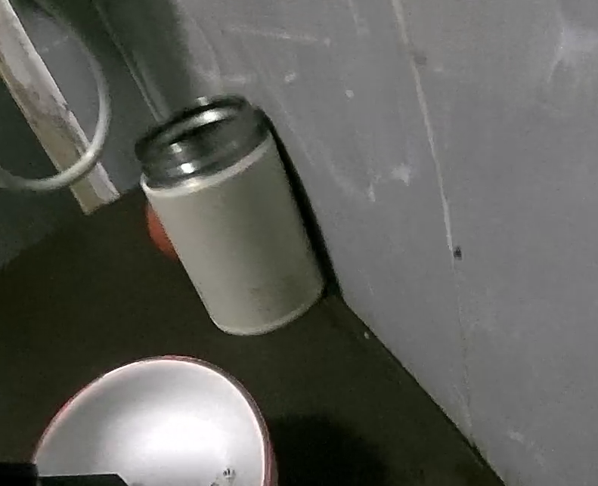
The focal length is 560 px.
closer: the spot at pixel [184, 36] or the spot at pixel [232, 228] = spot at pixel [232, 228]
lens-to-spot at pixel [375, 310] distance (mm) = 251
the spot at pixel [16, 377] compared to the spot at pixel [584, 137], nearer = spot at pixel [584, 137]
